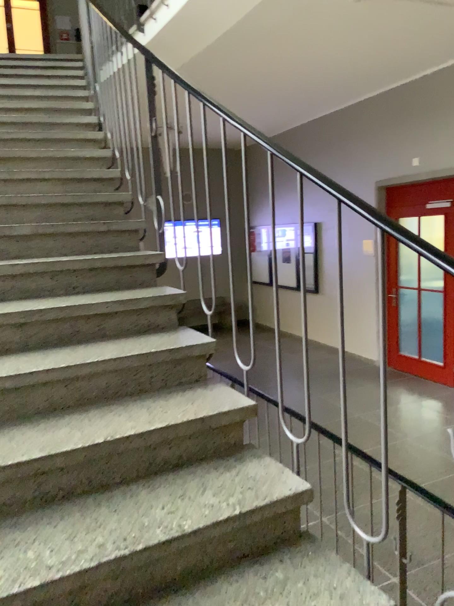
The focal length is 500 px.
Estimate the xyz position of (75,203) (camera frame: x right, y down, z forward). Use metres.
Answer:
(-0.83, -0.51, 2.77)

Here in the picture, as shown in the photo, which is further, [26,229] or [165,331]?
[26,229]

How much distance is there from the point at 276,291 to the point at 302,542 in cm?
74

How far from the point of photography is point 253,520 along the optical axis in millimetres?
1362

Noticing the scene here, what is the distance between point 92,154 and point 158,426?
2.42 metres

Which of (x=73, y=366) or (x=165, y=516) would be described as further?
(x=73, y=366)

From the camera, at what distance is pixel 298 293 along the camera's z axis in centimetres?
140

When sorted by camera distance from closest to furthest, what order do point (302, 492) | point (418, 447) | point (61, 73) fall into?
1. point (302, 492)
2. point (418, 447)
3. point (61, 73)

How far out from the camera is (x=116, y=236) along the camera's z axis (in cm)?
255

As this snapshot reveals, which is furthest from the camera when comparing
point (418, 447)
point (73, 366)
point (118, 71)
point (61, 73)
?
point (61, 73)

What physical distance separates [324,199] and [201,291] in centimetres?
86

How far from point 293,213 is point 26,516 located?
1087 mm

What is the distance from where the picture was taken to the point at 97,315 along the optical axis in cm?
202

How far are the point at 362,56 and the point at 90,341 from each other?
3967mm

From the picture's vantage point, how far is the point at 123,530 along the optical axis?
1.25 meters

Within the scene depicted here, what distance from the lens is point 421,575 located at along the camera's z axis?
2688 millimetres

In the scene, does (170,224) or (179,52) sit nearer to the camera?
(170,224)

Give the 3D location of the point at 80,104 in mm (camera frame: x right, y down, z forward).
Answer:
(-1212, -1597, 4172)

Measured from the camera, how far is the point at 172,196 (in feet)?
7.34

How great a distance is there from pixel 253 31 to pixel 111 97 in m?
1.66

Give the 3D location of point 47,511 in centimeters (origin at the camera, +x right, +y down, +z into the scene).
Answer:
(-48, 58, 135)

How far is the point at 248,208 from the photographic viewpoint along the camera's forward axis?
1.65 meters

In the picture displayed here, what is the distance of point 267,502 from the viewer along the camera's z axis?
4.47ft
